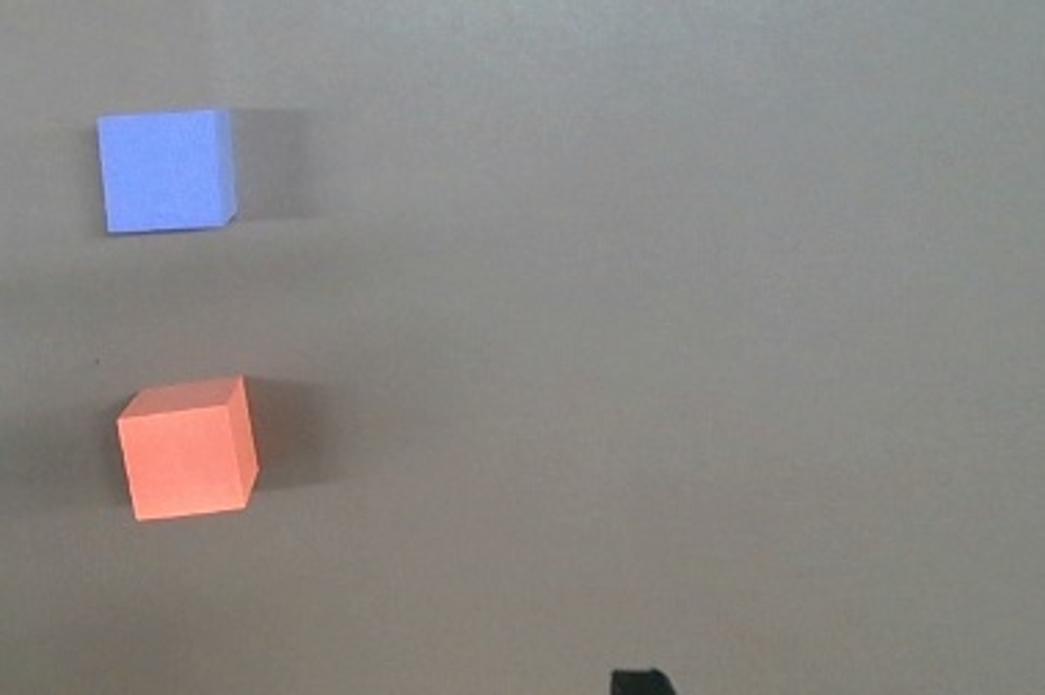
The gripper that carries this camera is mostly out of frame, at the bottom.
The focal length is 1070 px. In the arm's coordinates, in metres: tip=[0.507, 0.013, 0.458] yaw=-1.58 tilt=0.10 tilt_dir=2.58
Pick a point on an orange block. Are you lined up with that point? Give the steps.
Orange block: pixel (186, 450)
Where the gripper would land: (380, 247)
Offset right in the image ≈ -0.105 m
Offset up in the image ≈ -0.100 m
Image right, in the arm's axes = (cos(yaw), sin(yaw)) = (cos(-1.58), sin(-1.58)) = (-0.009, -1.000)
Image up, in the arm's axes = (-sin(yaw), cos(yaw)) = (1.000, -0.009)
Move = offset right × image right + offset up × image up = -0.105 × (-0.009, -1.000) + (-0.100) × (1.000, -0.009) = (-0.099, 0.106) m
Goal = tip + move = (0.507, 0.013) + (-0.099, 0.106) = (0.408, 0.119) m
Length of the move = √((-0.099)² + 0.106²) = 0.145 m
Lined up (within 0.02 m)? 0.145 ≥ 0.02, so no
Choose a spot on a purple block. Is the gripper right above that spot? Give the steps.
Purple block: pixel (164, 169)
Where the gripper would land: (380, 247)
Offset right in the image ≈ -0.108 m
Offset up in the image ≈ 0.051 m
Image right, in the arm's axes = (cos(yaw), sin(yaw)) = (cos(-1.58), sin(-1.58)) = (-0.009, -1.000)
Image up, in the arm's axes = (-sin(yaw), cos(yaw)) = (1.000, -0.009)
Move = offset right × image right + offset up × image up = -0.108 × (-0.009, -1.000) + 0.051 × (1.000, -0.009) = (0.052, 0.108) m
Goal = tip + move = (0.507, 0.013) + (0.052, 0.108) = (0.559, 0.121) m
Length of the move = √(0.052² + 0.108²) = 0.120 m
Lined up (within 0.02 m)? 0.120 ≥ 0.02, so no
